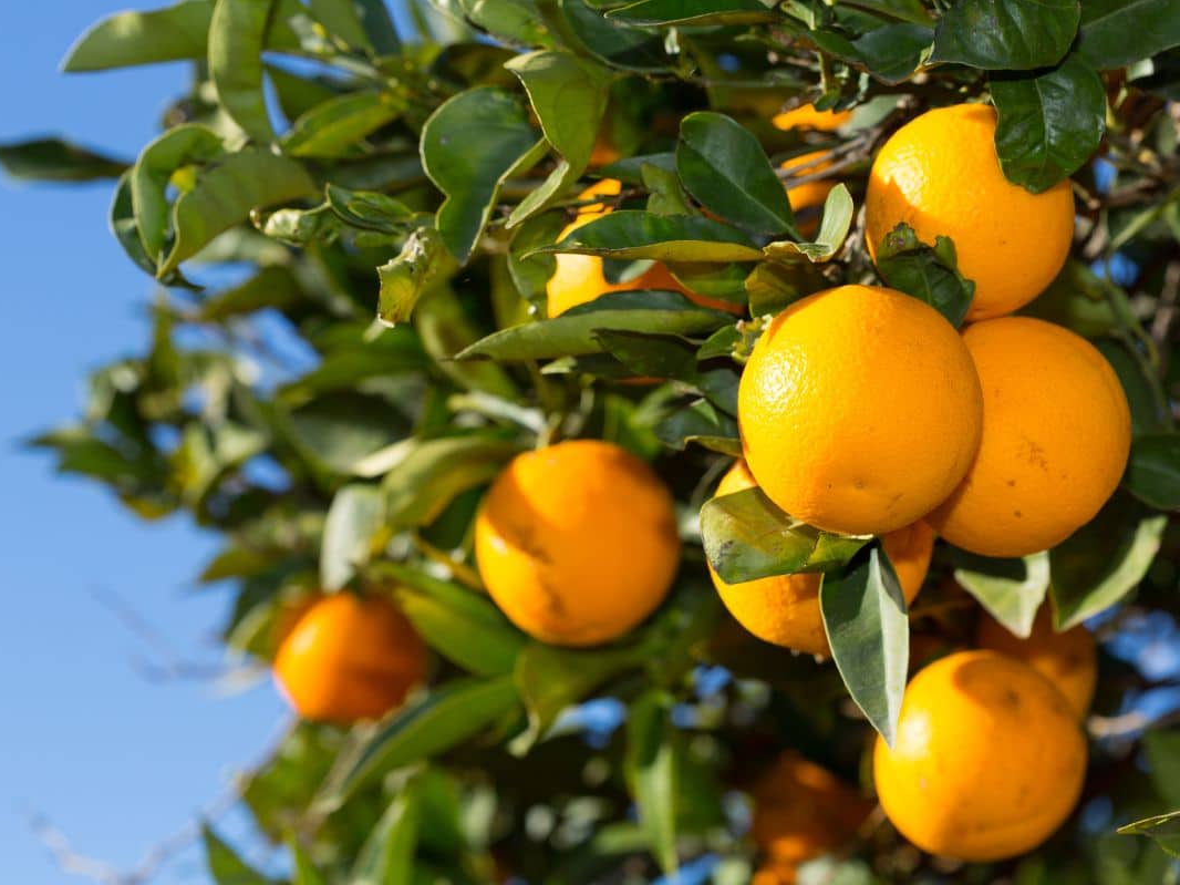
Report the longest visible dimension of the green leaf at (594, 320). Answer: Roughly 9.2 cm
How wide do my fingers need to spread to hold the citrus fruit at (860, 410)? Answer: Roughly 7.3 cm
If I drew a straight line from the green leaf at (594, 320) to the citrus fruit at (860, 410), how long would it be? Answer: Roughly 11.7 cm
